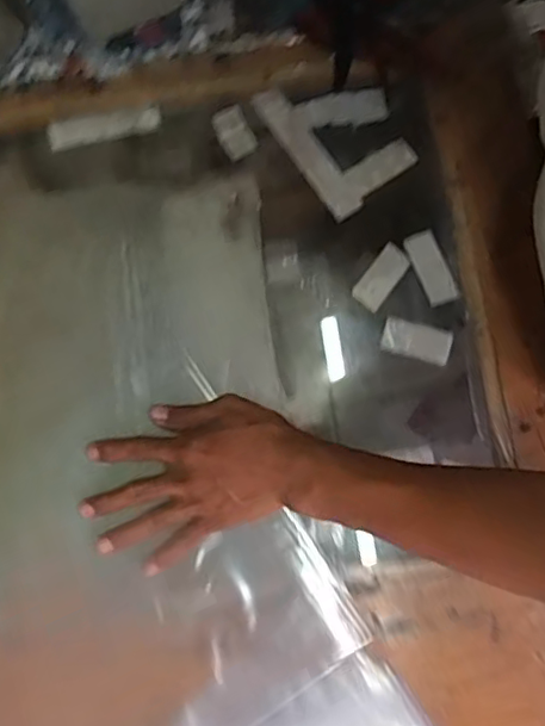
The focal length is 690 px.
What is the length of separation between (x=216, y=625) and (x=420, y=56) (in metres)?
0.52

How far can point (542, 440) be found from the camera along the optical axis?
0.56m

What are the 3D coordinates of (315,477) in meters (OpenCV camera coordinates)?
(0.030, 0.079, 0.493)

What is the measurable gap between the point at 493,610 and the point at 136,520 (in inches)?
11.08

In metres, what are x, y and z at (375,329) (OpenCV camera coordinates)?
(0.087, -0.029, 0.583)

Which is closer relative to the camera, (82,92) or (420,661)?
(420,661)

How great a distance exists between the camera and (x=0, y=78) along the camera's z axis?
0.61 metres

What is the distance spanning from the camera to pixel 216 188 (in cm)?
60.2

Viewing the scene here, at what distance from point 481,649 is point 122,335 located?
1.241 feet

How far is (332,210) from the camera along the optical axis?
60.3 centimetres

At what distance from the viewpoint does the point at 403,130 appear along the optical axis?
0.61m

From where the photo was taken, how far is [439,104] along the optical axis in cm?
60.5

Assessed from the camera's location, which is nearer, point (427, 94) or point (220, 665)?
point (220, 665)

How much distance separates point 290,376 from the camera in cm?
58.4

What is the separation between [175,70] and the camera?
2.041 feet

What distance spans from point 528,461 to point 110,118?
46.9cm

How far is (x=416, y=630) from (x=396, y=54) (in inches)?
19.23

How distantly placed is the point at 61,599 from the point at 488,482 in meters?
0.34

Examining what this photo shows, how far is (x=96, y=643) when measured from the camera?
56.1 centimetres

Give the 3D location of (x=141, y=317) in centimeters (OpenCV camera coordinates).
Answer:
(-11.2, -4.0, 59.0)
